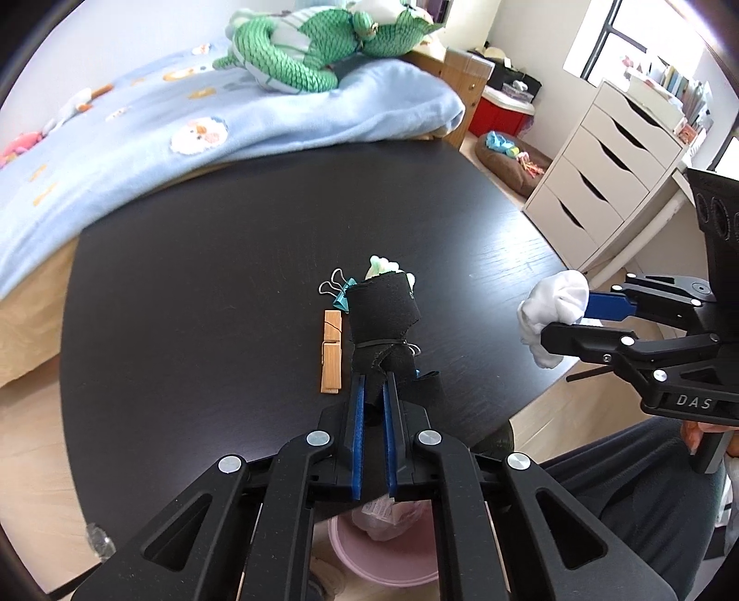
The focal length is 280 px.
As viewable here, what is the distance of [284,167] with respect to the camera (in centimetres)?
30.8

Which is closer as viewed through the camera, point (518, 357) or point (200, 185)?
point (518, 357)

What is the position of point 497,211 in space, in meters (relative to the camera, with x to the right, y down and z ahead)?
(0.164, -0.134, 0.331)

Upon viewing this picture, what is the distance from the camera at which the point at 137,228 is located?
233 millimetres

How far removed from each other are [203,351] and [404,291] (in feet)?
0.52

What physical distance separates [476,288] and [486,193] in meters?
0.18

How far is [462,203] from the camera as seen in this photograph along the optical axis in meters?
0.32

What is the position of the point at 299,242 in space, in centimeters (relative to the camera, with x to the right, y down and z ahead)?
(-6.8, -6.5, 25.3)

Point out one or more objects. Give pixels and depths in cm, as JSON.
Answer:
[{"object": "wooden clothespin", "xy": [332, 351], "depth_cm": 19.7}, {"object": "black sock", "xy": [383, 319], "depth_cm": 13.5}, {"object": "dark round table", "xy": [221, 259], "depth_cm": 23.2}]

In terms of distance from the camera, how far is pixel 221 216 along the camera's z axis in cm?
25.6

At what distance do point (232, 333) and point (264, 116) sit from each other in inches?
11.49

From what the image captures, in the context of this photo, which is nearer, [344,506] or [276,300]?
[344,506]

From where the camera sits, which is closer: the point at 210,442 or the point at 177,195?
the point at 210,442

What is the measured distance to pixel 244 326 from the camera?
20.6cm

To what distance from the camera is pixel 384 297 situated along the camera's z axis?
0.14 m

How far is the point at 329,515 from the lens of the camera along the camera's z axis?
5.98 inches

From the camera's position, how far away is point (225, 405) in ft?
0.57

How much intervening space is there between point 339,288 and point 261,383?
0.328ft
